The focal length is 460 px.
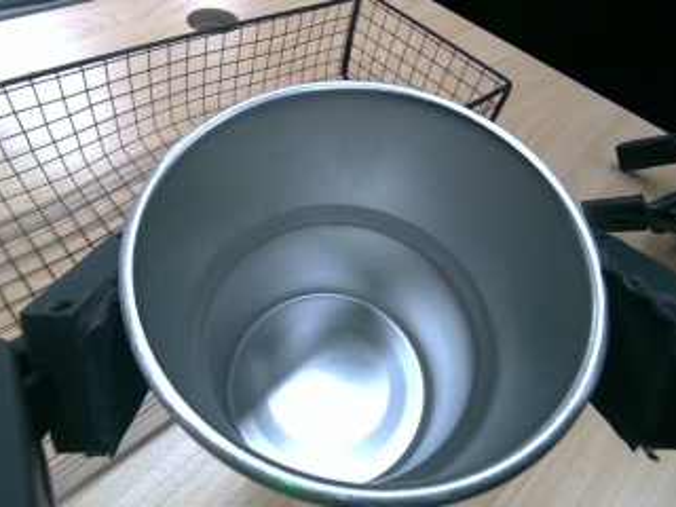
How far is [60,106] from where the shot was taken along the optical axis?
0.34 metres

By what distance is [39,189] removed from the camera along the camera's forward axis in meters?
0.28

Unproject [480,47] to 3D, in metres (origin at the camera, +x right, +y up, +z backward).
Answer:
(0.151, 0.219, -0.488)

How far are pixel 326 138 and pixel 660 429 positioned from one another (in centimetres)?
8.0

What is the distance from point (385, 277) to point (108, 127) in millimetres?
288

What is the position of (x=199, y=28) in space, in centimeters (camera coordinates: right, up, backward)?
(-13.7, 22.3, -44.8)

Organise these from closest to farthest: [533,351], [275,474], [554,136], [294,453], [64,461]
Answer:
[275,474]
[533,351]
[294,453]
[64,461]
[554,136]

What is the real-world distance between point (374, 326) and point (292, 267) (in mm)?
28

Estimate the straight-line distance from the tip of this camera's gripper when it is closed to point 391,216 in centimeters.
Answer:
1.3

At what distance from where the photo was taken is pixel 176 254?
0.286 ft

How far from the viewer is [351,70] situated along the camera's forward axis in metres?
0.42

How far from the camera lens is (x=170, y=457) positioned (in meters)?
0.21

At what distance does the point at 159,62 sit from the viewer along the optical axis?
1.261 feet

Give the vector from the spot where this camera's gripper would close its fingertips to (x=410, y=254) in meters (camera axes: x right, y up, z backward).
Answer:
(0.016, -0.005, -0.008)

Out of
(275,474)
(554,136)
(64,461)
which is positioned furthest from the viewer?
(554,136)

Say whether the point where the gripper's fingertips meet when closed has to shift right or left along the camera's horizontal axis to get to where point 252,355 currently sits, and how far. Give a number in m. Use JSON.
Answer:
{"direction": "left", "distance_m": 0.025}

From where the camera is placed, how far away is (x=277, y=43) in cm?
43.1

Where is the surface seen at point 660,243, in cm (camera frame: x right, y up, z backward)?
(24.0, 0.7, -34.5)

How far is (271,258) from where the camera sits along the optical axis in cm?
11.6

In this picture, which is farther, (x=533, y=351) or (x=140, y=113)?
(x=140, y=113)

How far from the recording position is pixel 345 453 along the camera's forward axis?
10.8 cm

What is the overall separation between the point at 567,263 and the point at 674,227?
10.56 inches

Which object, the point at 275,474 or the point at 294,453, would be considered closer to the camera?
the point at 275,474

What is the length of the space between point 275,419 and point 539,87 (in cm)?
45.5

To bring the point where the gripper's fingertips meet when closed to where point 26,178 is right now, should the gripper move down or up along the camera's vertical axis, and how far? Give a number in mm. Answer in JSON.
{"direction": "up", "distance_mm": 44}

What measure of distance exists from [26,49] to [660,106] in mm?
818

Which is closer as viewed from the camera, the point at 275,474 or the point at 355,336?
the point at 275,474
